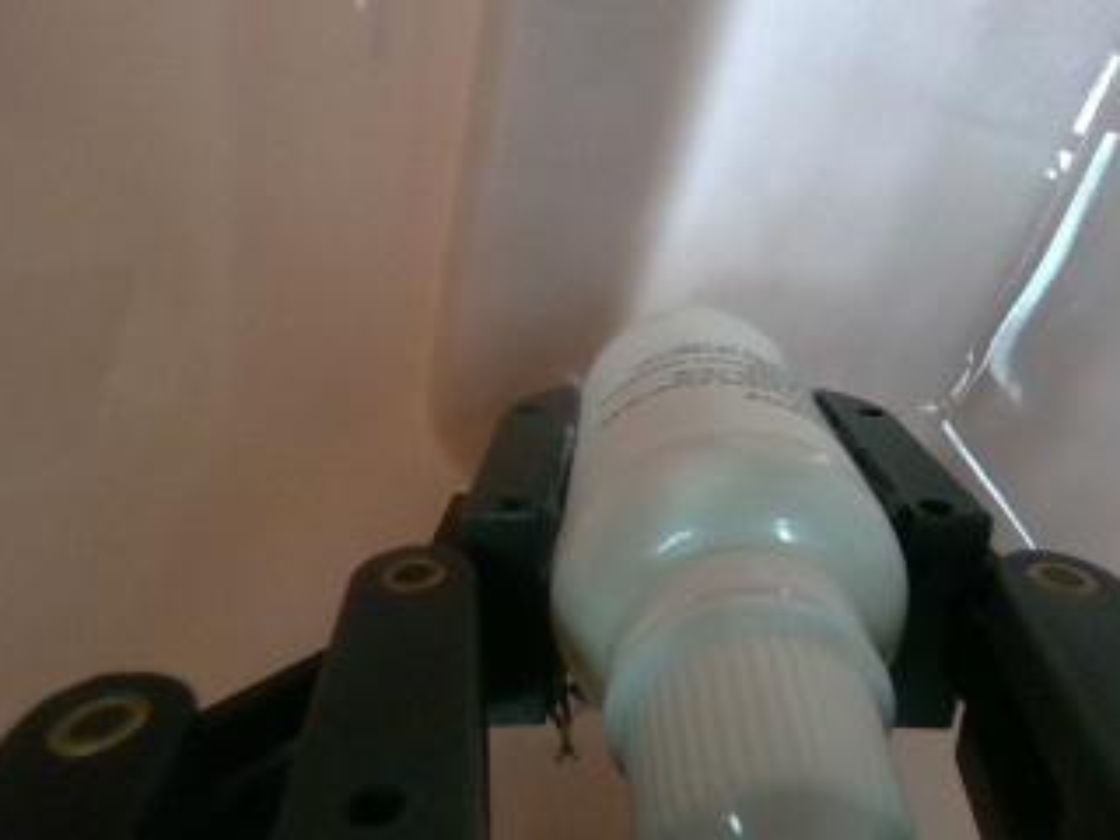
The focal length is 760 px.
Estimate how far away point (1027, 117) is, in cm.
11.5
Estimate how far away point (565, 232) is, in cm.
12.9
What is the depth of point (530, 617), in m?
0.078
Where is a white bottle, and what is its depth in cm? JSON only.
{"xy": [726, 596], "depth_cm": 6.3}
